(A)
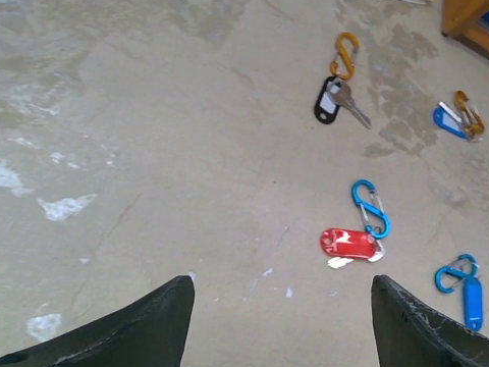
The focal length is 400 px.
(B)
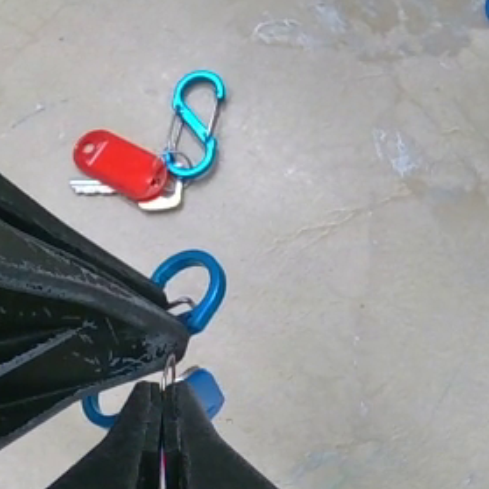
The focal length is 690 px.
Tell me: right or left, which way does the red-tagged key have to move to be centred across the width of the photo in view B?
right
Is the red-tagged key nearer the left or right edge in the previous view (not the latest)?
right
